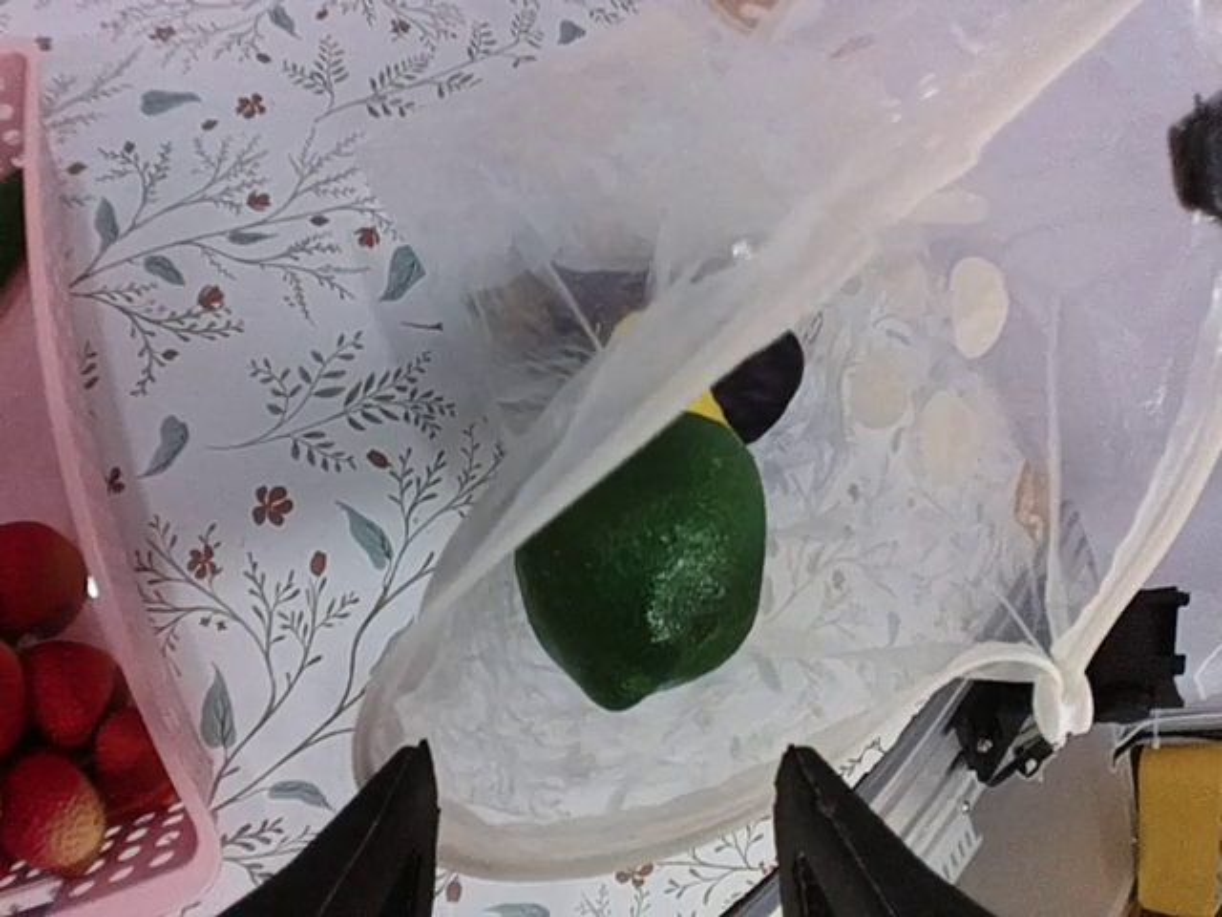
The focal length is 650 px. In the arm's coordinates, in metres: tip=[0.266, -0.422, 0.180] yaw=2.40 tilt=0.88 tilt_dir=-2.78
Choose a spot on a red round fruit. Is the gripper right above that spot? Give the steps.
Red round fruit: at (44, 574)
Spot straight below the gripper: (402, 697)
Offset right in the image: about -0.137 m
Offset up in the image: about 0.030 m
Image right, in the arm's axes = (cos(yaw), sin(yaw)) = (cos(2.40), sin(2.40)) = (-0.737, 0.675)
Image up, in the arm's axes = (-sin(yaw), cos(yaw)) = (-0.675, -0.737)
Move = offset right * image right + offset up * image up = -0.137 * (-0.737, 0.675) + 0.030 * (-0.675, -0.737) = (0.081, -0.115) m
New position = tip + move = (0.266, -0.422) + (0.081, -0.115) = (0.347, -0.537) m
Distance to move = sqrt(0.081^2 + (-0.115)^2) = 0.141 m
Lined up (within 0.02 m)? 0.141 >= 0.02, so no
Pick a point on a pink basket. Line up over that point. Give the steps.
Pink basket: at (159, 860)
Spot straight below the gripper: (402, 697)
Offset right in the image: about -0.086 m
Offset up in the image: about -0.049 m
Image right, in the arm's axes = (cos(yaw), sin(yaw)) = (cos(2.40), sin(2.40)) = (-0.737, 0.675)
Image up, in the arm's axes = (-sin(yaw), cos(yaw)) = (-0.675, -0.737)
Move = offset right * image right + offset up * image up = -0.086 * (-0.737, 0.675) + (-0.049) * (-0.675, -0.737) = (0.096, -0.022) m
New position = tip + move = (0.266, -0.422) + (0.096, -0.022) = (0.362, -0.444) m
Distance to move = sqrt(0.096^2 + (-0.022)^2) = 0.098 m
Already lined up (within 0.02 m)? 0.098 >= 0.02, so no
